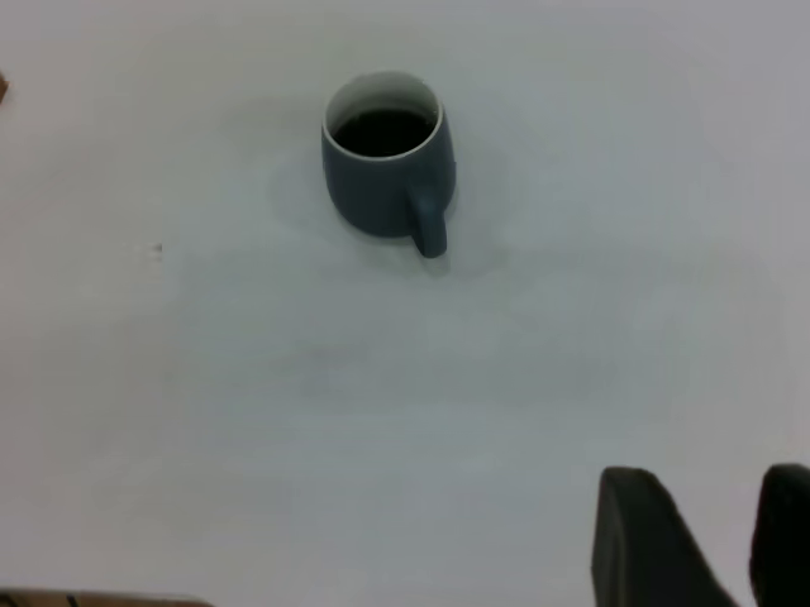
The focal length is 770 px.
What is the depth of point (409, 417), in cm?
50.1
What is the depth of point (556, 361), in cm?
51.5
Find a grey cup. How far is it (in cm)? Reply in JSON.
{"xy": [380, 177], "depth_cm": 50.2}
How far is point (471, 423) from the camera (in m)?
0.497
